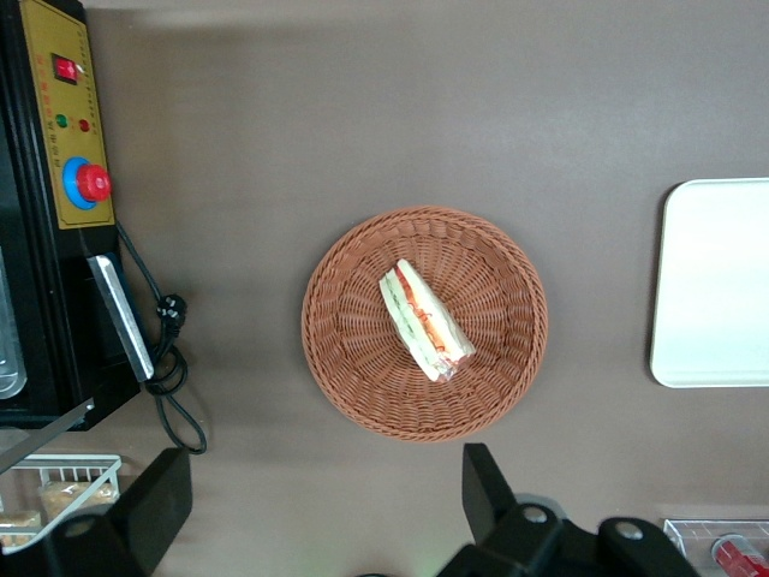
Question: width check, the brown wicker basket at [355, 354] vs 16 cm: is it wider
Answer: Yes.

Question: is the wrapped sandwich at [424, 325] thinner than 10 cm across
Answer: Yes.

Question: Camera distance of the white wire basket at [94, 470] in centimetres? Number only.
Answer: 67.7

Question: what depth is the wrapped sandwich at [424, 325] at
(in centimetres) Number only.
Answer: 50.9

